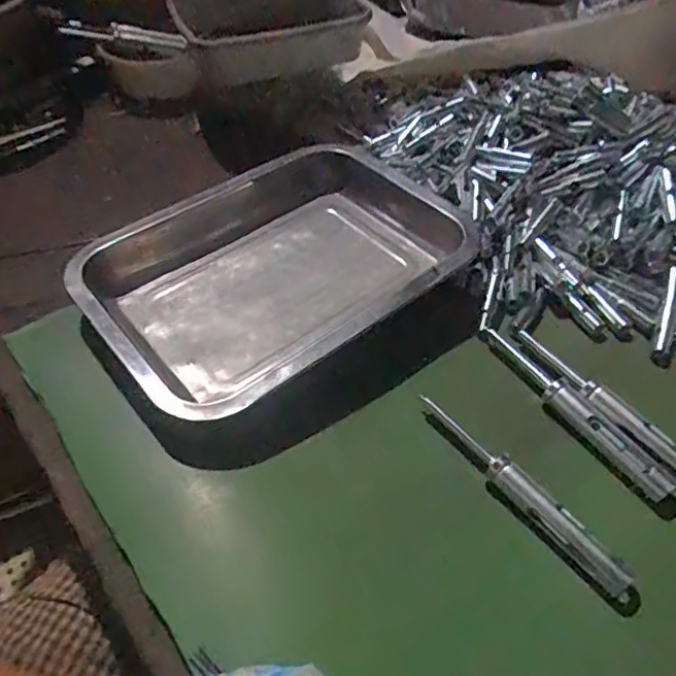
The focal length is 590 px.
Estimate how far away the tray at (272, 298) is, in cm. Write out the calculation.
Endpoints: (116, 359), (407, 176)
Real size: about 25.0 cm
Size in the image = sqrt((407 - 116)^2 + (359 - 176)^2) = 344 px
Distance from the camera = focal length * real size / size in the image = 590 * 25.0 / 344 = 42.9 cm
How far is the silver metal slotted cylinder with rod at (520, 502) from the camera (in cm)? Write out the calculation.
Endpoints: (421, 400), (639, 604)
Real size: about 16.7 cm
Size in the image = sqrt((639 - 421)^2 + (604 - 400)^2) = 299 px
Distance from the camera = focal length * real size / size in the image = 590 * 16.7 / 299 = 33.0 cm
